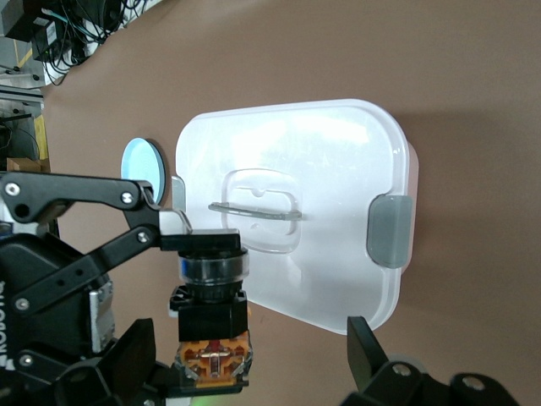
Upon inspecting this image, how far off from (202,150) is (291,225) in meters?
0.166

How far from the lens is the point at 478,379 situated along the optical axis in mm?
95

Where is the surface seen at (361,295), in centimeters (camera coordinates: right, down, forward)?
(8.6, 8.8, 31.5)

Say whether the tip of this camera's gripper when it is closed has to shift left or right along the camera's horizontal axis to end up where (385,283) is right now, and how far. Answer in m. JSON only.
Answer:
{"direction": "right", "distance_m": 0.115}

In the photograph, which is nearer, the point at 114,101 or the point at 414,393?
the point at 414,393

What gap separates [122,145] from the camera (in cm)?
87.8

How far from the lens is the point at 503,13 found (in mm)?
347

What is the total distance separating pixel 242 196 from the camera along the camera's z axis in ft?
1.322

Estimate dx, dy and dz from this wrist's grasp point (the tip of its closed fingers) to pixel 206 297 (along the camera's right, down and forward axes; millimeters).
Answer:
(-24, -10, 11)

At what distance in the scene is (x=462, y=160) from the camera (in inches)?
15.07

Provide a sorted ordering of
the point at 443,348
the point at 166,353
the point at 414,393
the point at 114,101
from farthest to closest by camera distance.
the point at 114,101 → the point at 166,353 → the point at 443,348 → the point at 414,393

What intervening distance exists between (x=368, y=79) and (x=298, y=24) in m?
0.152

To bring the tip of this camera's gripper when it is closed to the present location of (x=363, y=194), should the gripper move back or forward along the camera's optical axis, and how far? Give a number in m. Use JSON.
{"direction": "forward", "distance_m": 0.139}

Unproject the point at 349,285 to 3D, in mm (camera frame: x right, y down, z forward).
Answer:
(76, 80, 322)

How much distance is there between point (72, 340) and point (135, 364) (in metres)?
0.065

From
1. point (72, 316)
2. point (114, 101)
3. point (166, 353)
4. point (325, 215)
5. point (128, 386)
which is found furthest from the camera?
point (114, 101)

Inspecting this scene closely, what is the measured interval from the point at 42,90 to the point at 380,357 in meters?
1.505

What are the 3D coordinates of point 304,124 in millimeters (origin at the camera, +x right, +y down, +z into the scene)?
(33, -81, 333)

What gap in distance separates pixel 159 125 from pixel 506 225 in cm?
69.2

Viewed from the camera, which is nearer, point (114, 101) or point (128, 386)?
point (128, 386)

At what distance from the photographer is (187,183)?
46.4 cm

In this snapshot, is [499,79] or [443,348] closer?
[499,79]

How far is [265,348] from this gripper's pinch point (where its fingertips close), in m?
0.498

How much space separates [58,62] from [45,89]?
22.6cm

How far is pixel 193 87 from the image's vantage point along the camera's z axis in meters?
0.672

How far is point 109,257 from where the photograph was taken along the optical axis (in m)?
0.170

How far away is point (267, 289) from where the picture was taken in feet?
1.293
